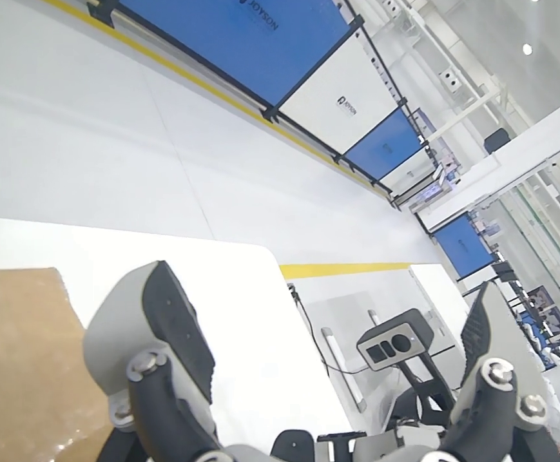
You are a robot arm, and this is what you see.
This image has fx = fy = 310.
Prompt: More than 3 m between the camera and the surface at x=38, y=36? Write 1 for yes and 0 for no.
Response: 0

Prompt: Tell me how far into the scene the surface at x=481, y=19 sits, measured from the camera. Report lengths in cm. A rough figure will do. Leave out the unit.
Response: 537

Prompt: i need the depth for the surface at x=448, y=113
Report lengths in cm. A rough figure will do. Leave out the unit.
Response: 560

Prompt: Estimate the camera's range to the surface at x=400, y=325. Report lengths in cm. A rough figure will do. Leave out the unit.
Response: 25

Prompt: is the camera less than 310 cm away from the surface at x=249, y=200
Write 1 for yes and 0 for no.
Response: 1

